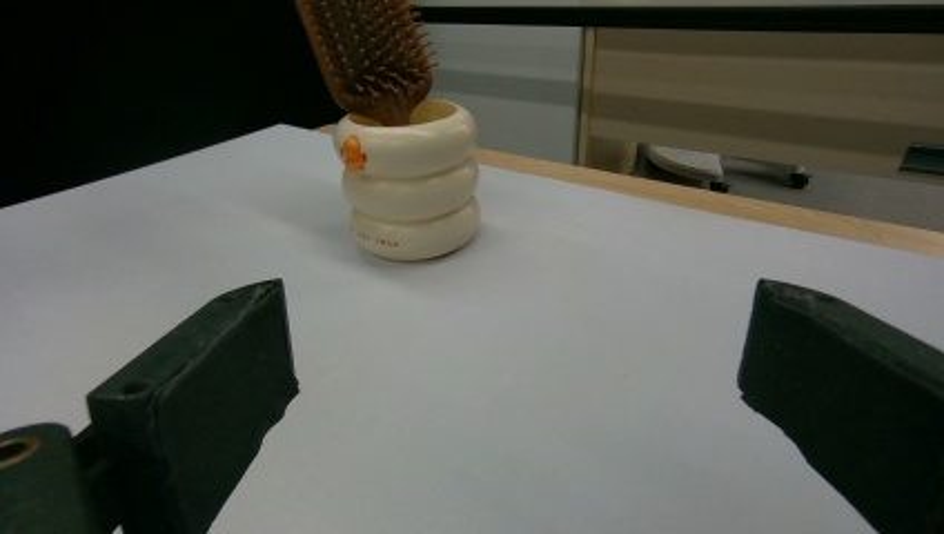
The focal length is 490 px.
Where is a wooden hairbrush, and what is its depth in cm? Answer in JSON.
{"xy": [368, 41], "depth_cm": 33.0}
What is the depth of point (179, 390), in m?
0.06
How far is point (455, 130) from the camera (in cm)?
32.4
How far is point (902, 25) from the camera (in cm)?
79.4
